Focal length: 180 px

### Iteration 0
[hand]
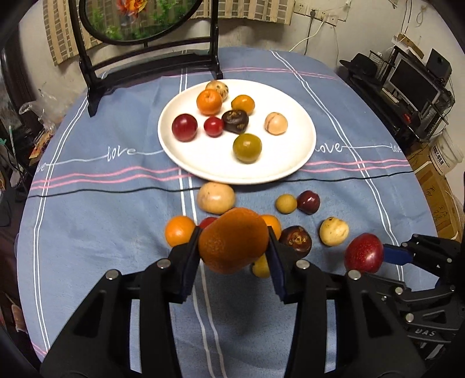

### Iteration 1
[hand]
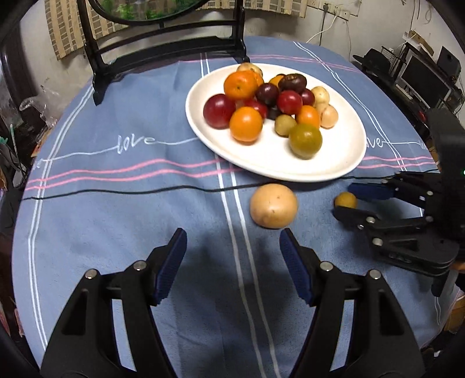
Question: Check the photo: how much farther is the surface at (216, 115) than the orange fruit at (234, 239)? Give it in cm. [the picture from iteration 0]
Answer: My estimate is 21.5 cm.

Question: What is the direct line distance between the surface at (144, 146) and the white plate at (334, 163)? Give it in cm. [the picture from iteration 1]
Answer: Close to 23.4 cm.

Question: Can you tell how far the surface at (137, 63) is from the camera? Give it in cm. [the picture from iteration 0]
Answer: Approximately 33.3 cm.

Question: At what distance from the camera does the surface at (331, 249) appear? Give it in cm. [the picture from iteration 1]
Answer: Roughly 15.3 cm.

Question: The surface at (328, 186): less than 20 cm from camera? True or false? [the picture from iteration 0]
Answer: false

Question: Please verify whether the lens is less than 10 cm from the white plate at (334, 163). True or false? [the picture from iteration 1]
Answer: false

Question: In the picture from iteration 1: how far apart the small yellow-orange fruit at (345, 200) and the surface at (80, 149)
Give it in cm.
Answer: Straight line: 36.8 cm.

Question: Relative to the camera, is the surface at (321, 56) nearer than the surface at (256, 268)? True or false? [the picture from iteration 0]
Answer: false

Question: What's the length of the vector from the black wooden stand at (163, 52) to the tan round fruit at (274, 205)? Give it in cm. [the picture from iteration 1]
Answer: About 40.3 cm, straight-line.

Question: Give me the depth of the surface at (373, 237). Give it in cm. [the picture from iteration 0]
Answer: The depth is 11.4 cm.

